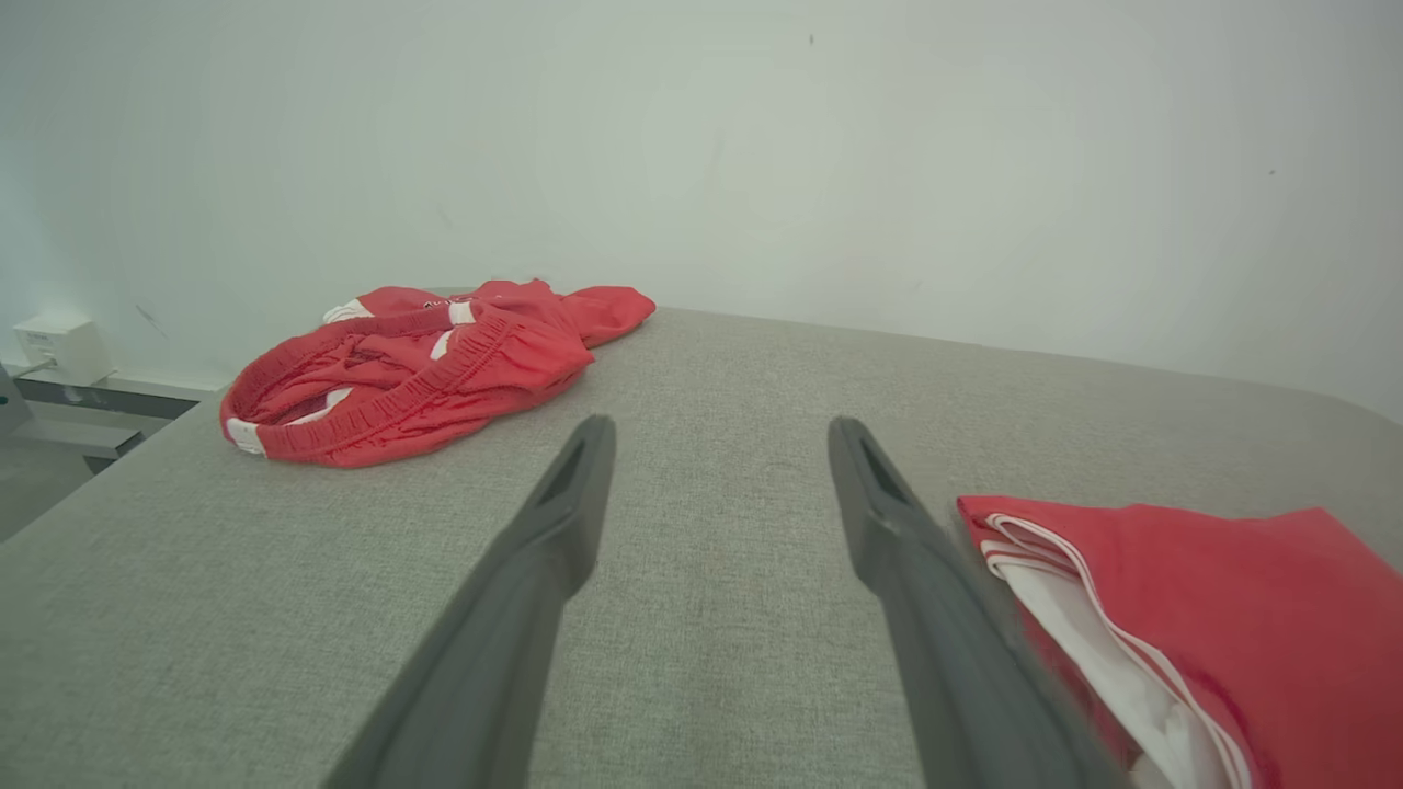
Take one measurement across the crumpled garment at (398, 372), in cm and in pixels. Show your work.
Actual size ~ 26.9 cm
Edge pixels: (233, 444), (600, 286)
Size in pixels = sqrt((600 - 233)**2 + (444 - 286)**2) = 400 px
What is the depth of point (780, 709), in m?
0.19
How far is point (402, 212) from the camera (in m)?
0.65
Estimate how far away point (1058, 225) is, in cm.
62.7
